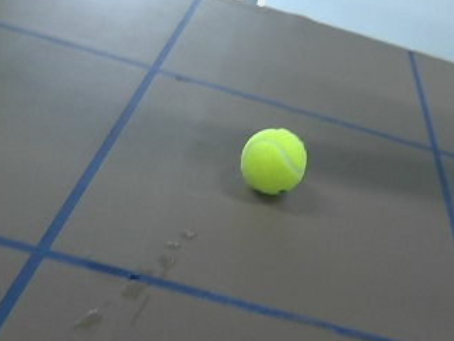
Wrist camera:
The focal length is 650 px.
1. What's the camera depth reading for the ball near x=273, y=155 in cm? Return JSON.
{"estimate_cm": 65.2}
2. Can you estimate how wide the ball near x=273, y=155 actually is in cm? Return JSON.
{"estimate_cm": 6.6}
